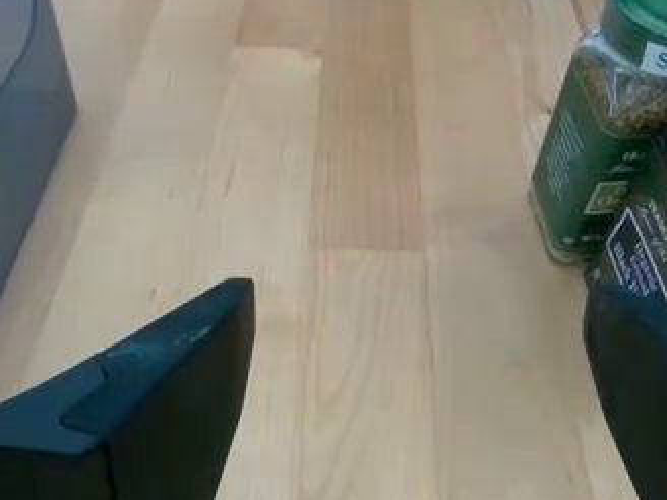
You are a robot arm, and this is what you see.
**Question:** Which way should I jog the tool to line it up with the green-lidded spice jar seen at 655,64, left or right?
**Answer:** right

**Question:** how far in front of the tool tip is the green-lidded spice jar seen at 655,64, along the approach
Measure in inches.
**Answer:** 3.8

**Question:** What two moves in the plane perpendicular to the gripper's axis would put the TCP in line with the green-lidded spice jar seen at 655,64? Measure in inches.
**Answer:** right: 3.1, up: 1.1

